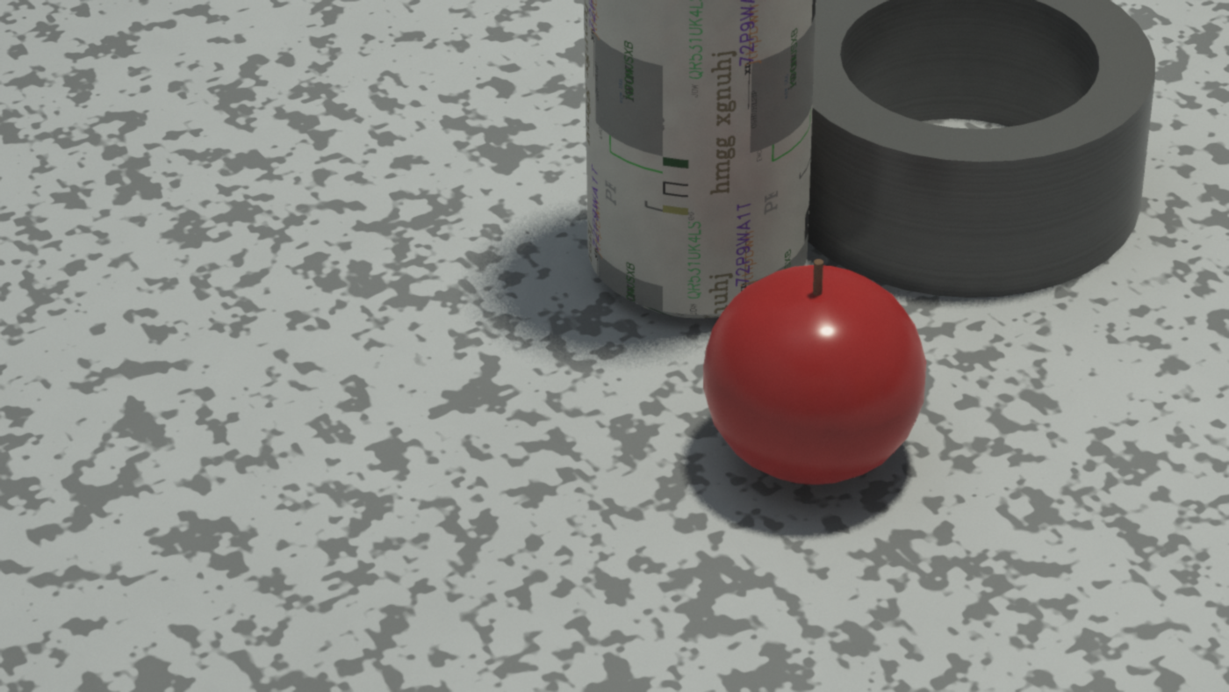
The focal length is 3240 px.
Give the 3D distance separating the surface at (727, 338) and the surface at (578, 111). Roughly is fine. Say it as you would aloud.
eighteen centimetres
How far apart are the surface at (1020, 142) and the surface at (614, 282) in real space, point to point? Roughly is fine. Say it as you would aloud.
twelve centimetres
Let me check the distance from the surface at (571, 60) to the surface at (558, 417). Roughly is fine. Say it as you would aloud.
eighteen centimetres
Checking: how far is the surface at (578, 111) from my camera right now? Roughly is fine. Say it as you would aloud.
one hundred two centimetres
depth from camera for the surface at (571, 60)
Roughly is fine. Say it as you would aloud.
one hundred four centimetres
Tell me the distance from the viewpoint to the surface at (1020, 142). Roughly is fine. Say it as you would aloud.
ninety-two centimetres
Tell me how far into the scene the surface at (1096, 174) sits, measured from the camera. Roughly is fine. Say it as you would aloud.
ninety-three centimetres
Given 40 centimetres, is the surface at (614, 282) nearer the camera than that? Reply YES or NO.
NO
